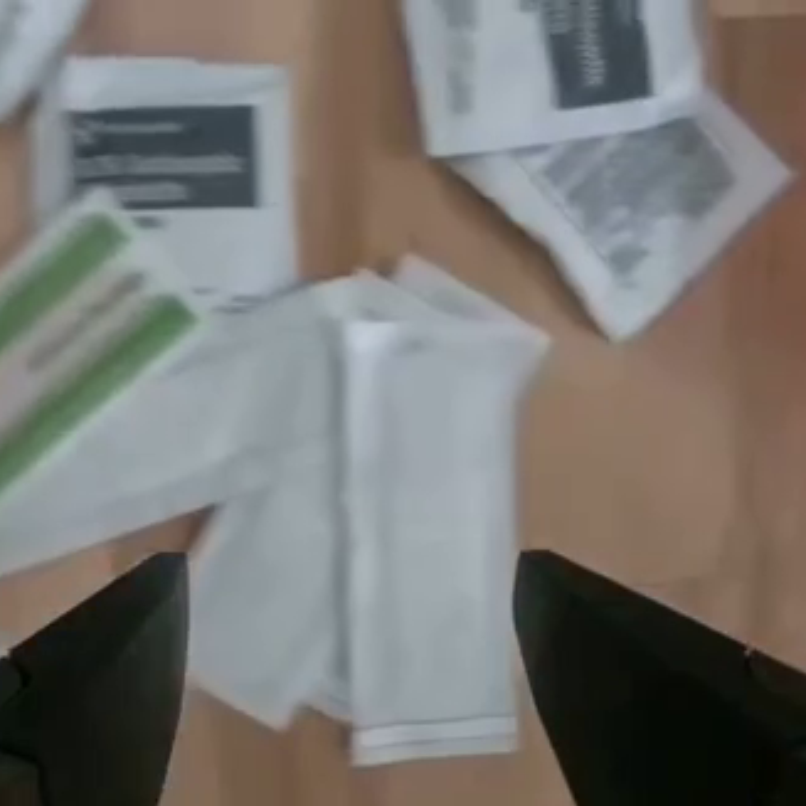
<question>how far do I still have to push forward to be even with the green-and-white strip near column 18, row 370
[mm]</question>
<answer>56mm</answer>
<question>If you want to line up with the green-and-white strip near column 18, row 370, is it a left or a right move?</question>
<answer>Left</answer>
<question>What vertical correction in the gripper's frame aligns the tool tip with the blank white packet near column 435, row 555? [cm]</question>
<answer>Down by 2.3cm</answer>
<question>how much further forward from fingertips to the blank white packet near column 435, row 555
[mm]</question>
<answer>51mm</answer>
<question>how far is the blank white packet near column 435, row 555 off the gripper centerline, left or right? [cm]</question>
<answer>Right by 2.0cm</answer>
